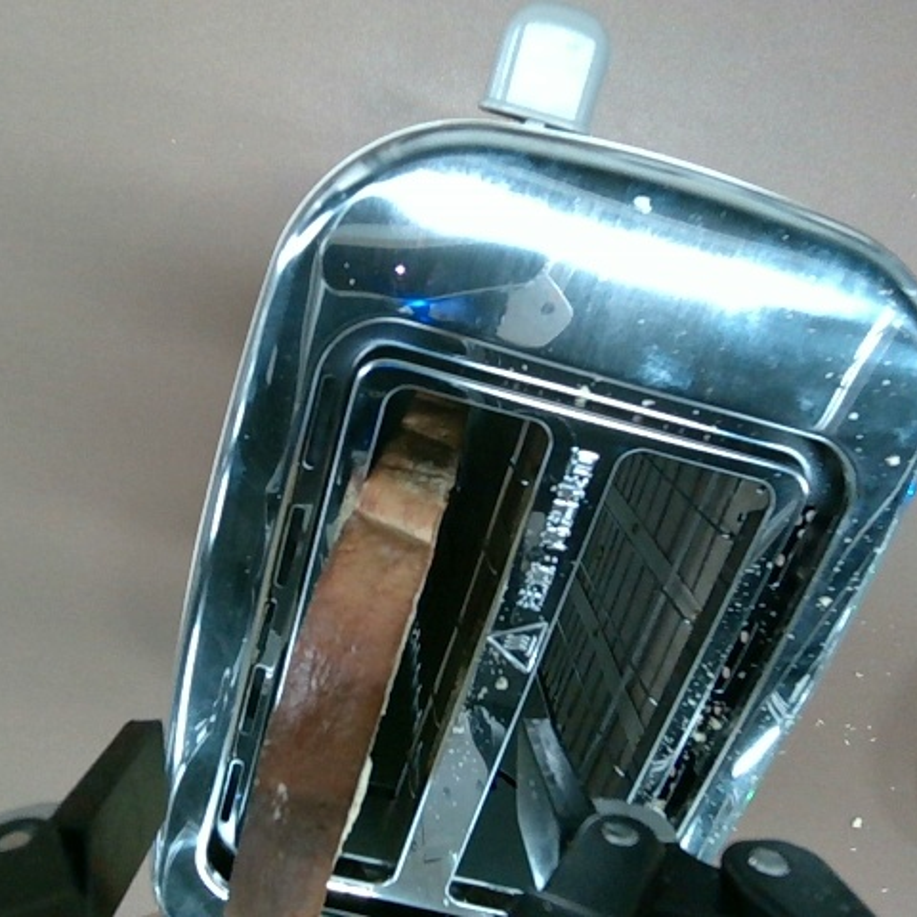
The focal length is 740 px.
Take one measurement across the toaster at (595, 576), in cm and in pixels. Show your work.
Real span: about 15.4 cm
Endpoints: (233, 396), (812, 685)
Span in the image = sqrt((812 - 233)^2 + (685 - 396)^2) = 647 px
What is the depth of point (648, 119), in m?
0.30
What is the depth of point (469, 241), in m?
0.14
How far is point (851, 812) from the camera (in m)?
0.42
